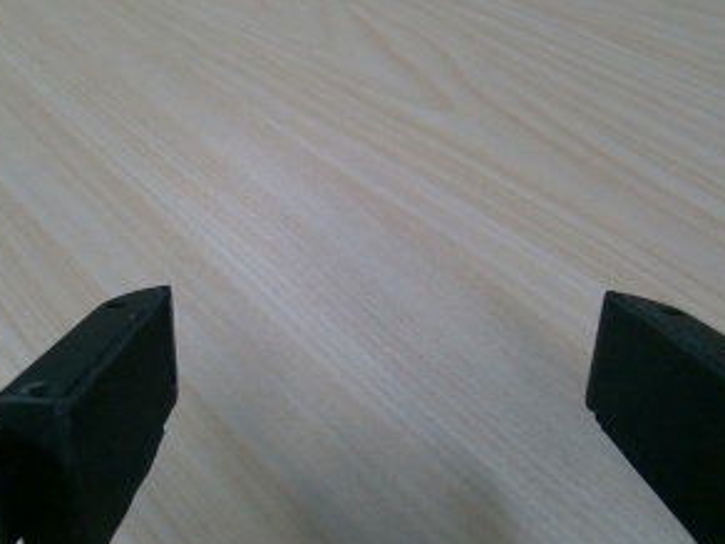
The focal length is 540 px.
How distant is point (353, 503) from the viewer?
0.124m

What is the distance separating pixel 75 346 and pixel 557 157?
0.544 ft

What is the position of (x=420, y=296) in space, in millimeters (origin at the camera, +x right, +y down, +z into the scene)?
(16, 7, 155)

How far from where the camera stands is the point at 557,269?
0.163m

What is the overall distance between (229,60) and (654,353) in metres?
0.185

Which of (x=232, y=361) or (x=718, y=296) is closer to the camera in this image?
(x=232, y=361)

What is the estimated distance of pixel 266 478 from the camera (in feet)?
0.411

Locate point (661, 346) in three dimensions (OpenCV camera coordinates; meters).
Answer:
(0.042, 0.011, 0.079)

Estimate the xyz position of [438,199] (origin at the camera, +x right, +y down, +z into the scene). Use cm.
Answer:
(2.4, -2.3, 17.5)

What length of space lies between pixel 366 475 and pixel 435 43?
0.172m

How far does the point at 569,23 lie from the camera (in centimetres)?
23.4

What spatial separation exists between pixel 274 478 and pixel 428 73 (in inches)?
6.24

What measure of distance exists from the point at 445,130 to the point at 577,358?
0.298 feet

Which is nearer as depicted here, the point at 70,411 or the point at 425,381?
the point at 70,411

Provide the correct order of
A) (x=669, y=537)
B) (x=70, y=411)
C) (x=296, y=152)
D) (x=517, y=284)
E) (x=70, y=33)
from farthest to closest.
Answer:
(x=70, y=33) → (x=296, y=152) → (x=517, y=284) → (x=669, y=537) → (x=70, y=411)

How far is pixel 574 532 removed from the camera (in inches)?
4.87

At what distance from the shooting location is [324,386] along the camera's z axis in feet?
0.455

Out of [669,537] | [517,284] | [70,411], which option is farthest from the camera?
[517,284]

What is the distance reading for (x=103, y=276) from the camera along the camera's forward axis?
0.499 ft

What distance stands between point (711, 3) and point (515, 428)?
224 millimetres

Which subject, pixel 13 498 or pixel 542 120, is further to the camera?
pixel 542 120

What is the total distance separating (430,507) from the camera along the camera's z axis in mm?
124

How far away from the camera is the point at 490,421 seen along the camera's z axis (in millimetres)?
137
